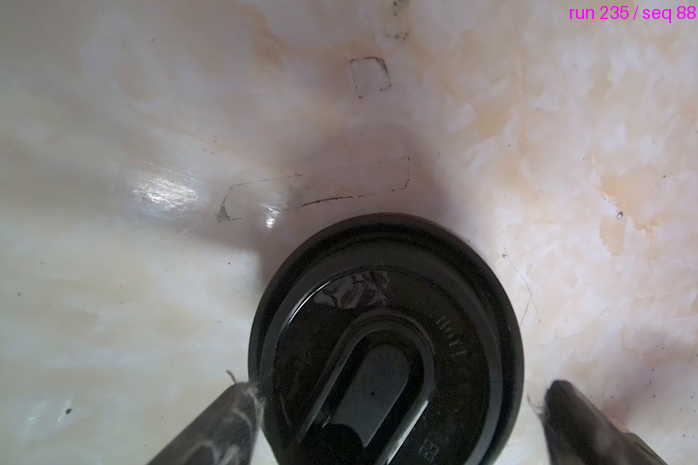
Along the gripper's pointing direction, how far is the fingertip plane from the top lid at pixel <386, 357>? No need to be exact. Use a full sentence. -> Looking down the gripper's axis, the fingertips are behind the top lid at pixel <386, 357> by 0.01 m.
